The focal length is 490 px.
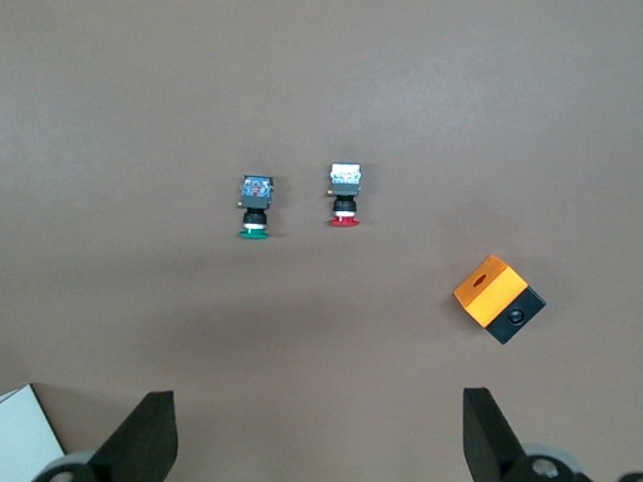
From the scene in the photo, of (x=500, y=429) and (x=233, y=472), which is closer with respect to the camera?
(x=500, y=429)

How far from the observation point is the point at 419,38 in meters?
0.591

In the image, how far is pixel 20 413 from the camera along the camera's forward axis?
66.5 centimetres

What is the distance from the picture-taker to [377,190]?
627mm

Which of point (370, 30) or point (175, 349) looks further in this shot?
point (175, 349)

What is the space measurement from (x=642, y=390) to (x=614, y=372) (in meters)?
0.047

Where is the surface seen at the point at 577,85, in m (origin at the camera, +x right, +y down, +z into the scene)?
(0.322, -0.195, 0.585)

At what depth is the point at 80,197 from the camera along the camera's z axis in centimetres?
65.7

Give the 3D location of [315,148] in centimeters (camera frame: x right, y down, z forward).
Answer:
(-0.7, -11.8, 62.4)

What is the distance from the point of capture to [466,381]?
66.0cm

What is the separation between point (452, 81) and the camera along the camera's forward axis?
59.7 cm

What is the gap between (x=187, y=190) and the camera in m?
0.644

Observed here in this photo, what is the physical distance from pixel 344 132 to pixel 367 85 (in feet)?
0.213

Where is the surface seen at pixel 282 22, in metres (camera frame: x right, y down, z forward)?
(-0.048, -0.273, 0.600)

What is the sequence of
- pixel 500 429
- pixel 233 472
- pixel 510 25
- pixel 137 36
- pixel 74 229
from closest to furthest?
pixel 500 429
pixel 510 25
pixel 137 36
pixel 74 229
pixel 233 472

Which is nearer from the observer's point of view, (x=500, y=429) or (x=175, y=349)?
(x=500, y=429)

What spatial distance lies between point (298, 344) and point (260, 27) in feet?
1.356

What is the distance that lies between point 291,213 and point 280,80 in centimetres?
16.9

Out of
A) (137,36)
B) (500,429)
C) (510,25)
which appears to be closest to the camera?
(500,429)

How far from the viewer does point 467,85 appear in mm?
596

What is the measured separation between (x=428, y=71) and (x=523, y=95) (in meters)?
0.124

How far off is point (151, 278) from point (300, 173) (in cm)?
24.4

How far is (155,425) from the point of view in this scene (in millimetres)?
145
